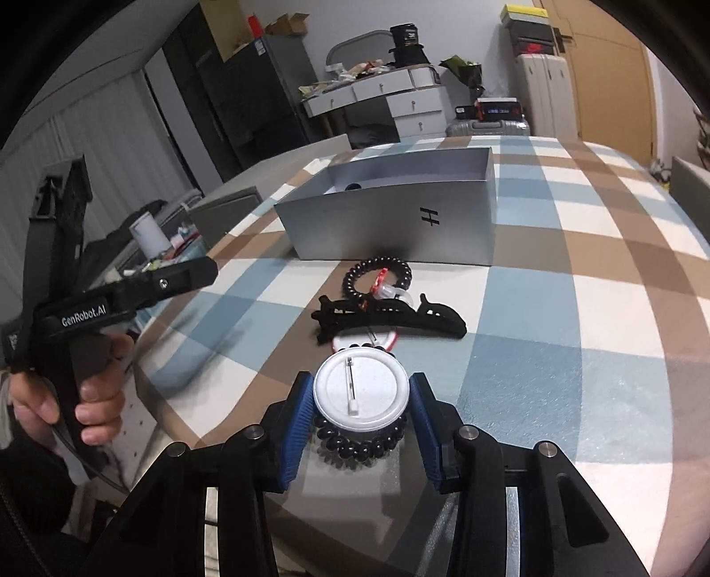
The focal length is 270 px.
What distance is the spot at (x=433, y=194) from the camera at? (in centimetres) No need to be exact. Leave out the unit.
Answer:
16
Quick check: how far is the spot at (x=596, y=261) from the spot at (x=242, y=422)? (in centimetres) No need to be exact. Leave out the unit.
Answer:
27
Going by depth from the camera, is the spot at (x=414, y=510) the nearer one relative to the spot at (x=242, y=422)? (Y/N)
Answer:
Y
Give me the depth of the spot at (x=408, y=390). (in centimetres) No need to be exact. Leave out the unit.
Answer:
12
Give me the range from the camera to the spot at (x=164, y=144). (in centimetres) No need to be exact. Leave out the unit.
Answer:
215
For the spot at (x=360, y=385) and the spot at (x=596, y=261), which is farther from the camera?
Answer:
spot at (x=596, y=261)
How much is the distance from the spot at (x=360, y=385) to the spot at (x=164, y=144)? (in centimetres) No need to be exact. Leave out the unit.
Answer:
368
